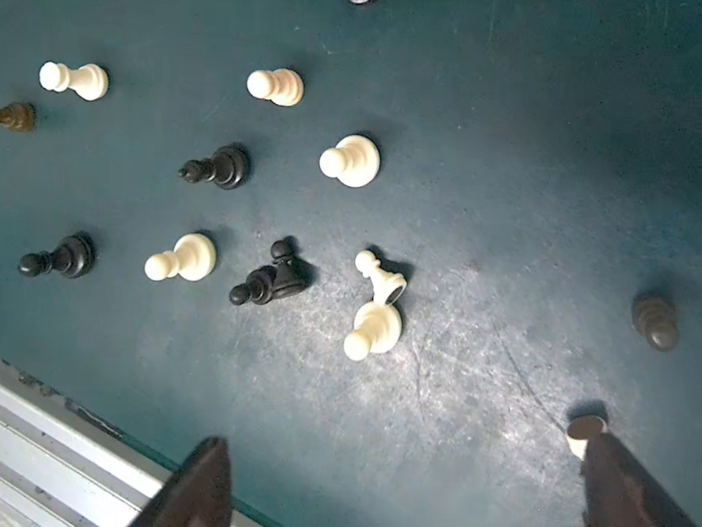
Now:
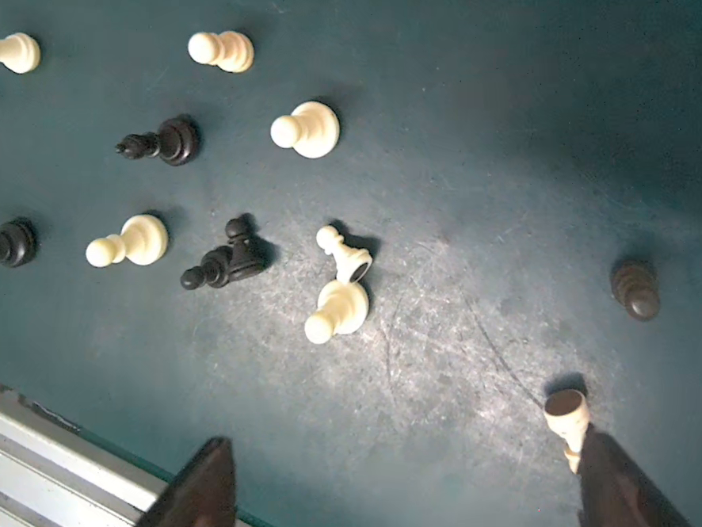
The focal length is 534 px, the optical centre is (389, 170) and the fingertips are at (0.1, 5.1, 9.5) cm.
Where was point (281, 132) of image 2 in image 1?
[329, 164]
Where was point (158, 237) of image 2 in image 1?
[208, 255]
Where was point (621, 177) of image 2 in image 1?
[642, 215]
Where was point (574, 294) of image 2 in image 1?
[597, 324]
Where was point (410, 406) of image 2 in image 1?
[437, 425]
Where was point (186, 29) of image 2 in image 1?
[245, 66]
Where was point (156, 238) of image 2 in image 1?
[205, 256]
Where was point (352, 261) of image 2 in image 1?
[388, 285]
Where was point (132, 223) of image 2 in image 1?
[185, 240]
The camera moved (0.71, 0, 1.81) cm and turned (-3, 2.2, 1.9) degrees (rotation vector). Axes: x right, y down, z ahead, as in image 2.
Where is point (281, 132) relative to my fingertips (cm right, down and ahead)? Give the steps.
Same point in image 1: (329, 164)
Lens distortion: small
Corrected for the turn = (329, 164) rotated by (3, -2.2, -1.9) degrees = (307, 138)
Parallax in x = 307 - 281 = 26 px
Pixels from centre = 307 - 389 = -82 px
Depth = (focal length × move right - pixels from centre × move ahead) / parallax = (534 × 0.71 - (-82) × 1.81) / 26 = (379.14 - (-148.42)) / 26 = 527.56 / 26 = 20.3 cm
Right of the camera = (x - centre x) × depth / focal length = (281 - 389) × 20.3 / 534 = -4.1 cm
Down from the camera = (y - centre y) × depth / focal length = (132 - 170) × 20.3 / 534 = -1.4 cm
Offset = (right, down, depth) - fingertips = (-4.1, -1.4, 20.3) - (0.1, 5.1, 9.5) = (-4.2, -6.5, 10.8) cm
Between the fingers? no
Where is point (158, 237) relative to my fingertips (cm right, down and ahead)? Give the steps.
Same point in image 1: (208, 255)
Lens distortion: small
Corrected for the turn = (208, 255) rotated by (3, -2.2, -1.9) degrees = (189, 234)
Parallax in x = 189 - 158 = 31 px
Pixels from centre = 189 - 389 = -200 px
Depth = (focal length × move right - pixels from centre × move ahead) / parallax = (534 × 0.71 - (-200) × 1.81) / 31 = (379.14 - (-362)) / 31 = 741.14 / 31 = 23.9 cm
Right of the camera ≈ -10.3 cm
Down from the camera ≈ 2.8 cm
Offset = (right, down, depth) - fingertips = (-10.3, 2.8, 23.9) - (0.1, 5.1, 9.5) = (-10.4, -2.3, 14.4) cm
Between the fingers? no
